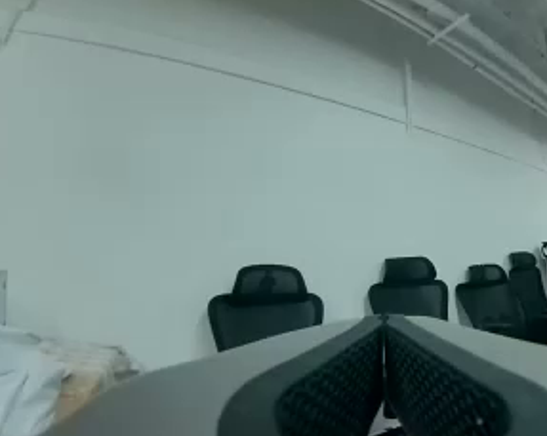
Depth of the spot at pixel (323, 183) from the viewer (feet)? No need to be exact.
5 feet
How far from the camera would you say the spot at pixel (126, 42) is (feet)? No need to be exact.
5 feet
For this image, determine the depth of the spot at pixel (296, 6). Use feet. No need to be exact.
6 feet
